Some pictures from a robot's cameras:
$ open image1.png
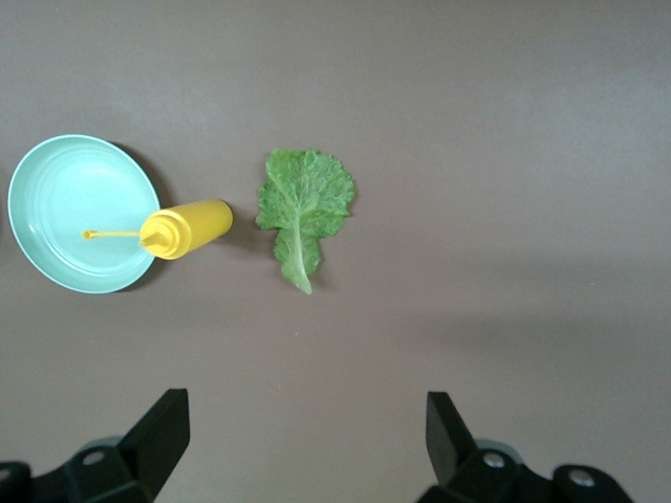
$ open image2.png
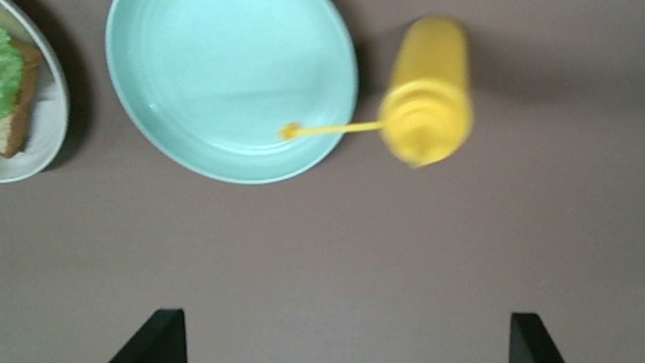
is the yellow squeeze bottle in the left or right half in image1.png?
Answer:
left
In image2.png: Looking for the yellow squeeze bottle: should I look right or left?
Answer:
right
